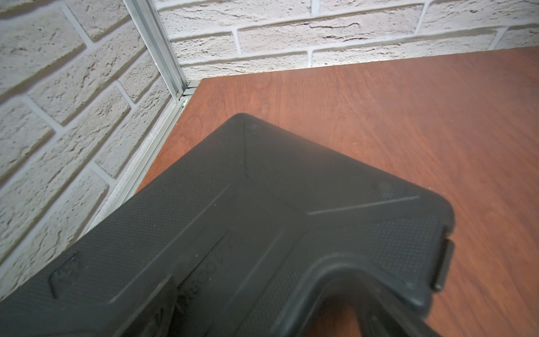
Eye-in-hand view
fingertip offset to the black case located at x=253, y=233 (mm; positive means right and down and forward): -7, -8, +22
